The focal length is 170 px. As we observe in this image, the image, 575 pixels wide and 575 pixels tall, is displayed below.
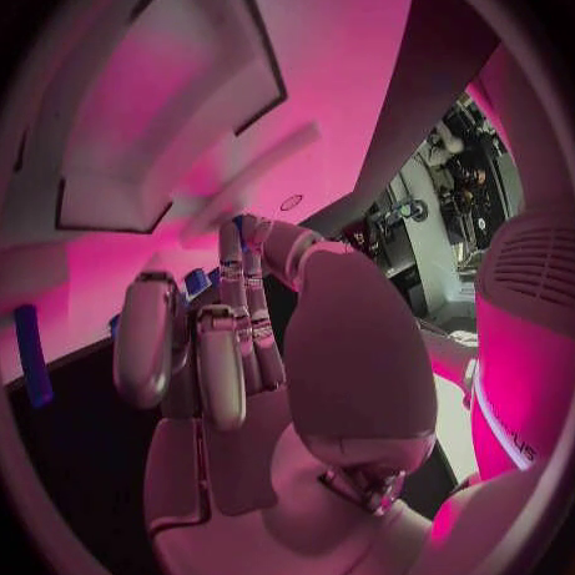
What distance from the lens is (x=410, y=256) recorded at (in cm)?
123.5

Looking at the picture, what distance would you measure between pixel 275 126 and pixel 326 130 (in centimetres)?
3.7

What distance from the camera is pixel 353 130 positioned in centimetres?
9.3

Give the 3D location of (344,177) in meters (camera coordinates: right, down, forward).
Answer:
(0.063, -0.097, 0.165)

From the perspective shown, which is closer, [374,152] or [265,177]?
[265,177]

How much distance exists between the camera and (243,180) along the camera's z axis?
0.089 m

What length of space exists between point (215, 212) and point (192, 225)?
1.9 cm

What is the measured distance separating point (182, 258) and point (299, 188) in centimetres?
11.3

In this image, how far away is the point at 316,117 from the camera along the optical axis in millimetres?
72

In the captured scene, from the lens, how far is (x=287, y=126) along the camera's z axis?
0.071 m

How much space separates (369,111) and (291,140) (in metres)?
0.058

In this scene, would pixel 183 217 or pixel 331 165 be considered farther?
pixel 331 165

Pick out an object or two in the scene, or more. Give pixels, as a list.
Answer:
- board (329,80)

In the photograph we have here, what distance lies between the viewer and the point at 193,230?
10.5cm

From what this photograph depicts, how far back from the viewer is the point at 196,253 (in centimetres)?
14.0

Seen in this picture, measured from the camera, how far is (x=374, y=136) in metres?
0.110

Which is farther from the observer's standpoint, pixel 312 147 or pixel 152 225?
pixel 312 147

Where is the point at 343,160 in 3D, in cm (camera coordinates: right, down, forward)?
(4.9, -9.0, 12.8)
